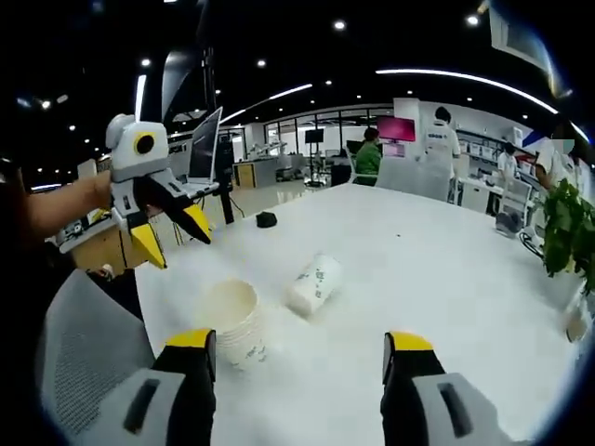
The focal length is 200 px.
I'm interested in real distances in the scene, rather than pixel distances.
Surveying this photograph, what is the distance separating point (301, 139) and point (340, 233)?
5360 millimetres

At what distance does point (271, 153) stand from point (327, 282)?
17.724 feet

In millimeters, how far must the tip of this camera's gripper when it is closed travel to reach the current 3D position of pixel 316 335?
150

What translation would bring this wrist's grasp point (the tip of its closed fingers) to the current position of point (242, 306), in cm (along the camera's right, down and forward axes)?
(-7.4, 2.0, 7.7)

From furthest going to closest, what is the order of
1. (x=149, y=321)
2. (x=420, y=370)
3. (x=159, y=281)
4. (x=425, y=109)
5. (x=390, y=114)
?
(x=390, y=114), (x=425, y=109), (x=159, y=281), (x=149, y=321), (x=420, y=370)

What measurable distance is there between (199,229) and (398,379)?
0.209m

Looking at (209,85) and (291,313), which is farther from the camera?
(209,85)

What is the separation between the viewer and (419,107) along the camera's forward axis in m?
3.158

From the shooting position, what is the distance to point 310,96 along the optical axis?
14.377ft

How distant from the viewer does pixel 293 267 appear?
1.357 feet

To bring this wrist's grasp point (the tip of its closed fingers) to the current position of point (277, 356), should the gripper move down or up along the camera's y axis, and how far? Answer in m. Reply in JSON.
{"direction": "down", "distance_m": 0.099}

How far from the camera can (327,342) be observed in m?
0.241

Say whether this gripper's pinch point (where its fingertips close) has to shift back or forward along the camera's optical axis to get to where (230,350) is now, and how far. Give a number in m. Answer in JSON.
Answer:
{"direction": "forward", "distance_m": 0.037}

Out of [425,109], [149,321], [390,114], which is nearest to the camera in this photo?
[149,321]

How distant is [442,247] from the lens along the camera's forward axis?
0.433 m

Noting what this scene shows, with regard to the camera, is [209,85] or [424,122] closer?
[209,85]

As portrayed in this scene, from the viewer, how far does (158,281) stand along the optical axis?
14.86 inches

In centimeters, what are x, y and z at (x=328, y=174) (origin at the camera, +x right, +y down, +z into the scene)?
(77.3, -166.1, 477.8)

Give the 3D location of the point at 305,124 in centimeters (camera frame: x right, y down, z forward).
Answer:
(20.4, -332.0, 500.0)

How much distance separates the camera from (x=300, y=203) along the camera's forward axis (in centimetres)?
83.1

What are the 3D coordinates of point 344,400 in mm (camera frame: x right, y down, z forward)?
(52, 182, 160)

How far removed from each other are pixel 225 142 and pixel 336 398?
19.407 ft

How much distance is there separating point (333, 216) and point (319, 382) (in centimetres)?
56.2

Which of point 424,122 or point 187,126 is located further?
point 187,126

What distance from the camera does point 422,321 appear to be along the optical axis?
245 mm

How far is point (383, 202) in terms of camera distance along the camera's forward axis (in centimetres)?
81.7

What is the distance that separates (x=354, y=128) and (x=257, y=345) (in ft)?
18.596
